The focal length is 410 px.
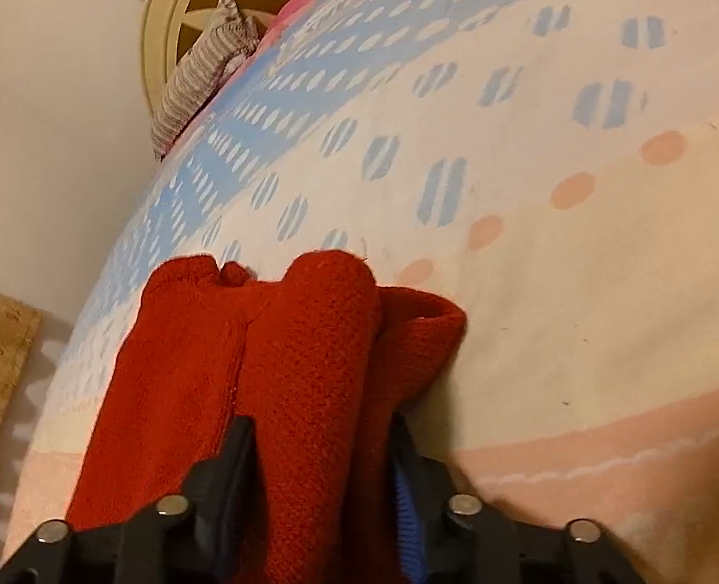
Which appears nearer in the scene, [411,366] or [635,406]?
[635,406]

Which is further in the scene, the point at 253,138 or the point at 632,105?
the point at 253,138

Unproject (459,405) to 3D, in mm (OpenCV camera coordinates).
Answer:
(27, 29, 104)

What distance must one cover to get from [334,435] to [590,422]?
6.0 centimetres

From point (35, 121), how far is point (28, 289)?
98.2cm

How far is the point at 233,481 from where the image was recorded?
8.0 cm

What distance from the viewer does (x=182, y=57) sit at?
48.67 inches

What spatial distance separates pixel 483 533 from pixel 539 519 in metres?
0.019

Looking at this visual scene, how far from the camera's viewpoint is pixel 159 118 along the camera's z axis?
131.1cm

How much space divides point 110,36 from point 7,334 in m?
1.350

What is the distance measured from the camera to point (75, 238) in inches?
65.45

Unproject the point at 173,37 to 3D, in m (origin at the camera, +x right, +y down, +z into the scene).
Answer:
(-0.684, -1.013, 1.268)

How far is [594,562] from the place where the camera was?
0.179 ft

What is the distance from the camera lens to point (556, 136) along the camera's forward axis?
4.95 inches

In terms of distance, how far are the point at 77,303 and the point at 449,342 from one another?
199.4 centimetres

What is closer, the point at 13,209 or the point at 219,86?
the point at 219,86

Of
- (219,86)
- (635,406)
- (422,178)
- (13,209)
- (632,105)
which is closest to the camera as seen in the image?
(635,406)

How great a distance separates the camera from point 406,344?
114 mm

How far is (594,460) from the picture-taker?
0.073 m

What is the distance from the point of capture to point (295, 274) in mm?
127

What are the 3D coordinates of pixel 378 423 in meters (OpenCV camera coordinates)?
(0.005, 0.033, 0.102)

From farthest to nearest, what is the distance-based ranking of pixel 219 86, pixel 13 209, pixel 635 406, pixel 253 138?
pixel 13 209, pixel 219 86, pixel 253 138, pixel 635 406

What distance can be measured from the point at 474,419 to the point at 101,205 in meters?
2.247
